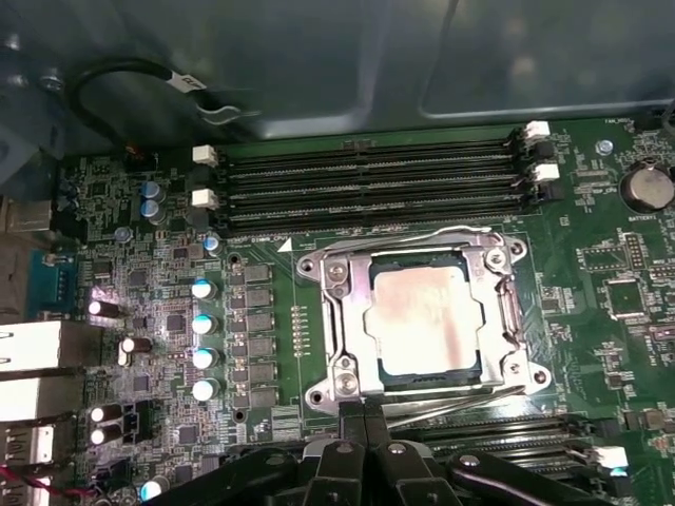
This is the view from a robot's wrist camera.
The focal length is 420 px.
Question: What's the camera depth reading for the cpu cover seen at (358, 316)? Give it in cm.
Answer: 17.4 cm

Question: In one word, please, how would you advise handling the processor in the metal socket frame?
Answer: Gently

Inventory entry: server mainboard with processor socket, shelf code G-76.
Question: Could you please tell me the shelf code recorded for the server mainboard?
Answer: Shelf code G-76

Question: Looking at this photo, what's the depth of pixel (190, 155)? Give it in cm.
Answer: 19.8 cm

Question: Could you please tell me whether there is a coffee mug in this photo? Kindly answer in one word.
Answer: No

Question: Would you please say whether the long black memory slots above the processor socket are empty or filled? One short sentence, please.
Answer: The memory slots above the socket are empty.

